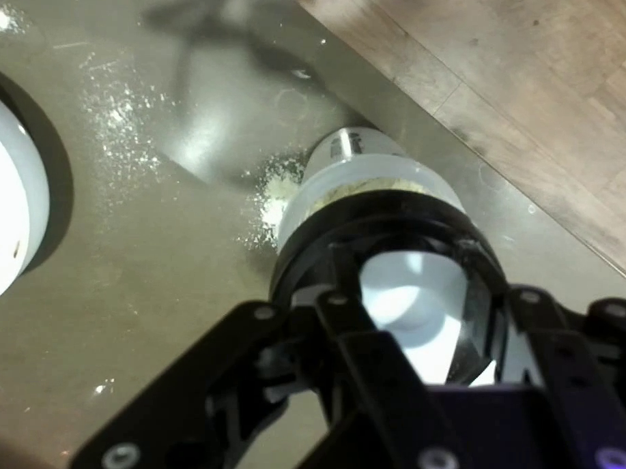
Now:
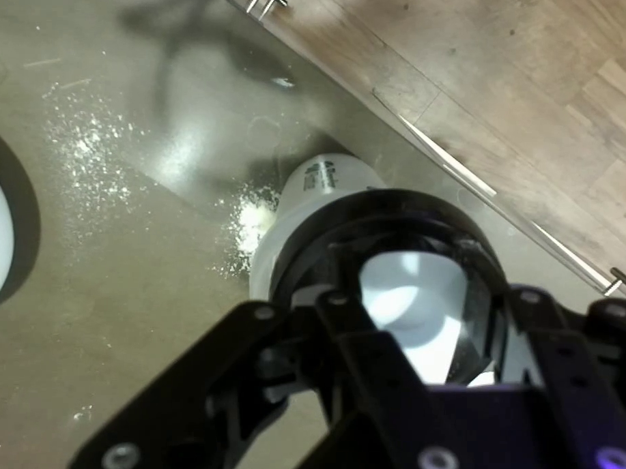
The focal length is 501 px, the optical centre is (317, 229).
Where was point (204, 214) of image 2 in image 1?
[230, 185]
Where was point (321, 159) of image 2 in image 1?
[346, 131]
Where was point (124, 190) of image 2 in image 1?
[154, 160]
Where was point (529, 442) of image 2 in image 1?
on the gripper
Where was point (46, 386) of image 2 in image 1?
[75, 350]
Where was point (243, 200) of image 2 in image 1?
[268, 172]
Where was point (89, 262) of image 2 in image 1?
[119, 230]
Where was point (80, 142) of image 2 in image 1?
[114, 112]
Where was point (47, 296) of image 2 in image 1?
[78, 263]
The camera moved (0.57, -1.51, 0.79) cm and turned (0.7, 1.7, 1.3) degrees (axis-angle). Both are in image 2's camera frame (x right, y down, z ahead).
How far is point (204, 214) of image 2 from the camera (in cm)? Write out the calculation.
Match in image 1: (230, 185)
Lens distortion: small
With the camera's turn undone = (230, 185) rotated by (-0.7, -1.7, -1.3) degrees = (214, 193)
Parallax in y = 193 − 214 = -21 px
Pixels from centre = 193 − 229 = -36 px
Depth = (focal length × move down − pixels from centre × move ahead) ÷ parallax = (501 × (-1.51) − (-36) × 0.79) ÷ (-21) = (-756.51 − (-28.44)) ÷ (-21) = -728.07 ÷ (-21) = 34.7 cm
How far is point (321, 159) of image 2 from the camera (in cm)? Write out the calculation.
Match in image 1: (346, 131)
Lens distortion: small
With the camera's turn undone = (346, 131) rotated by (-0.7, -1.7, -1.3) degrees = (329, 137)
Parallax in y = 137 − 159 = -22 px
Pixels from centre = 137 − 229 = -92 px
Depth = (focal length × move down − pixels from centre × move ahead) ÷ parallax = (501 × (-1.51) − (-92) × 0.79) ÷ (-22) = (-756.51 − (-72.68)) ÷ (-22) = -683.83 ÷ (-22) = 31.1 cm
